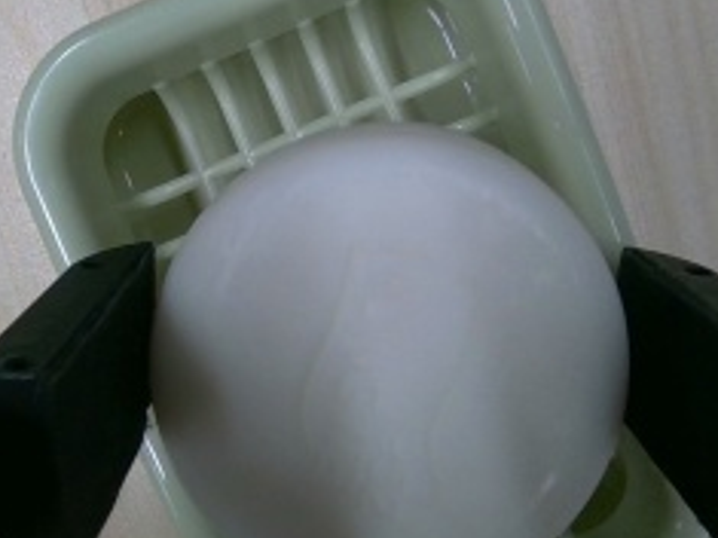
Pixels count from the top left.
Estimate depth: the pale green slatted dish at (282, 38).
10.7cm

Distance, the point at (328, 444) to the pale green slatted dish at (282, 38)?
6.7cm

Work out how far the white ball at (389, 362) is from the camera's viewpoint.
7.0cm

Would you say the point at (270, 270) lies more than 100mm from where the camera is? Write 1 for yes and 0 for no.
0

